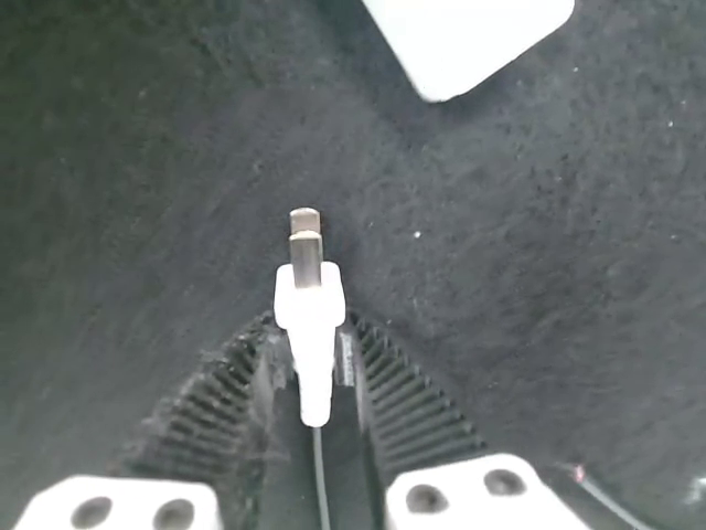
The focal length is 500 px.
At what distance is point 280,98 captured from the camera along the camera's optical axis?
0.11 m

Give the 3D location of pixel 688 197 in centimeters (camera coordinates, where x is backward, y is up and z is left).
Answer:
(-13.2, 1.6, -9.0)

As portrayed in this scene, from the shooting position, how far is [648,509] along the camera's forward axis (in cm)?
15.7

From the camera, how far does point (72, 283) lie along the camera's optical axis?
0.11 meters

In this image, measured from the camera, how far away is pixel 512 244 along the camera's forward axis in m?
0.13

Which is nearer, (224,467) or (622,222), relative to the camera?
(224,467)

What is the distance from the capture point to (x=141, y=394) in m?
0.12

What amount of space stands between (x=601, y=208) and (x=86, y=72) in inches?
4.87

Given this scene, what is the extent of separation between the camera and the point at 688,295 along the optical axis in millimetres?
139

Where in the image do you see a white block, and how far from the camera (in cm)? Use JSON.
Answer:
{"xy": [463, 38], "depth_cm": 9.3}

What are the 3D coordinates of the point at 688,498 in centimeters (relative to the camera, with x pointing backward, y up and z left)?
(-15.9, -7.7, -11.0)

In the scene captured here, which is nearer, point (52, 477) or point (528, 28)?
point (528, 28)

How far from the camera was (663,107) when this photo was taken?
0.12 meters

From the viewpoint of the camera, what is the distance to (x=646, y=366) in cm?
14.3

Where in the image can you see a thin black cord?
[321, 480]

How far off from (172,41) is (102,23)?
0.045 ft

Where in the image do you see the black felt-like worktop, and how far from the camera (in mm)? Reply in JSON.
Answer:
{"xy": [574, 266], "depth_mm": 131}

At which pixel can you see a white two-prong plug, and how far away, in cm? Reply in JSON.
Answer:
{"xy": [310, 301], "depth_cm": 11.0}

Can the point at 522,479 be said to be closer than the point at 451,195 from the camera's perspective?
Yes

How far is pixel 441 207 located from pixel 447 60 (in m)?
0.04
